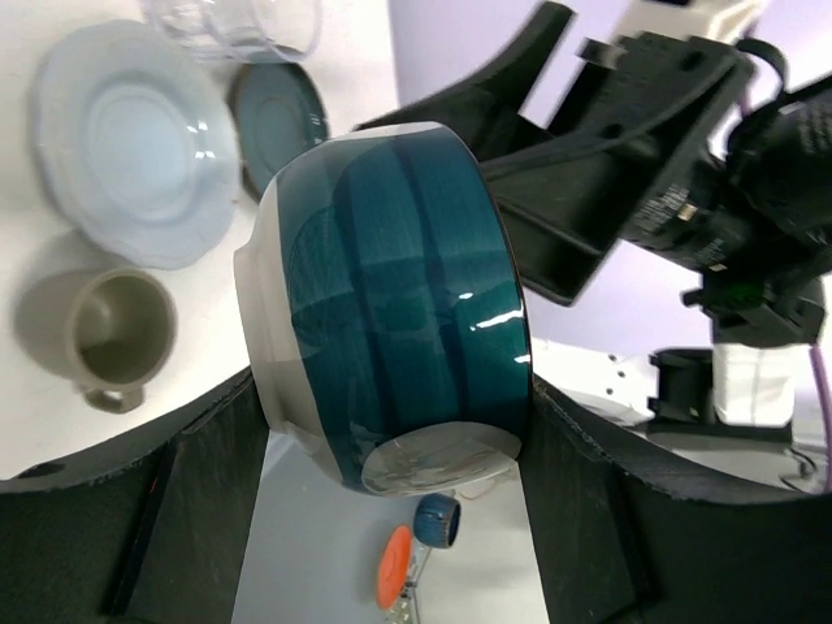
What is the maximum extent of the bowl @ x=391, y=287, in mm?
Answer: 94
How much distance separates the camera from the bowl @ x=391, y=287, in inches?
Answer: 4.3
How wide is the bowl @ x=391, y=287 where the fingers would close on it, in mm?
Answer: 66
